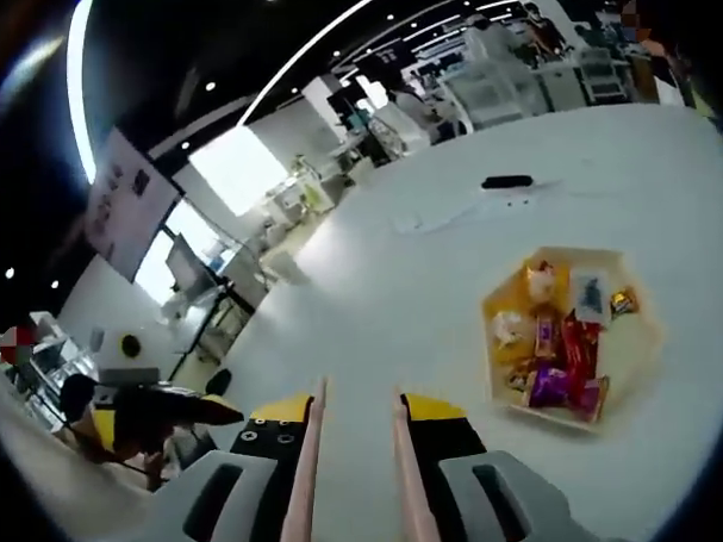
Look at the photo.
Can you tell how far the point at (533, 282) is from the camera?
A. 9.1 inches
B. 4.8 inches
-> A
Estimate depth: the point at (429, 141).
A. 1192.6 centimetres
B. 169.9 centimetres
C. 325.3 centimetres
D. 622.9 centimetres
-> B
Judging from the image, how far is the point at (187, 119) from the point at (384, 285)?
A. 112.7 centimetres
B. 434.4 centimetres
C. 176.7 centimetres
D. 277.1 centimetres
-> B
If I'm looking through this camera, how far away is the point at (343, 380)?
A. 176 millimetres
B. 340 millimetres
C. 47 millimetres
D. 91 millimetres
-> B
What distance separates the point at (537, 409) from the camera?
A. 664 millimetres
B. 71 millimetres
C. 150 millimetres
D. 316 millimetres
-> C
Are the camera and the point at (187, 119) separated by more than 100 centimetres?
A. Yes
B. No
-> A
